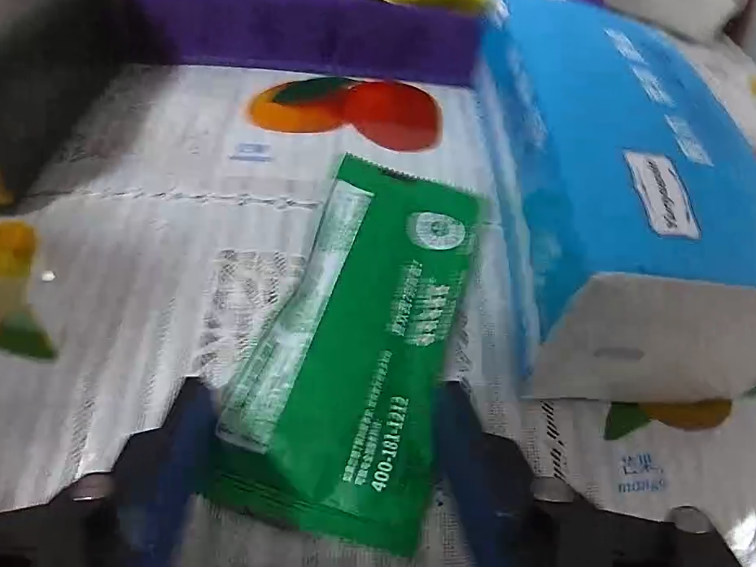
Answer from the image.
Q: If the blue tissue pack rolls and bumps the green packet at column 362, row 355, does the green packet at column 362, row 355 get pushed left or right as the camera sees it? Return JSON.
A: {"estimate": "left"}
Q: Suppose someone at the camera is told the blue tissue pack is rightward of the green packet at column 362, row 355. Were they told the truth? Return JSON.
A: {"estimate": "yes"}
